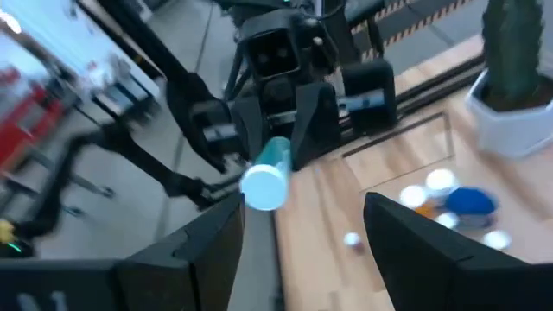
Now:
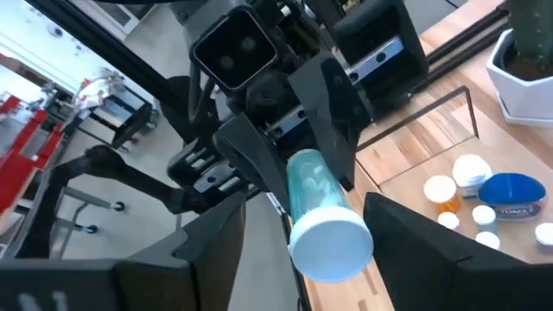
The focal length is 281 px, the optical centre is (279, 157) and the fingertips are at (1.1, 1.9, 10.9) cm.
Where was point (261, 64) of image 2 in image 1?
[285, 69]
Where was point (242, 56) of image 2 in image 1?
[275, 58]
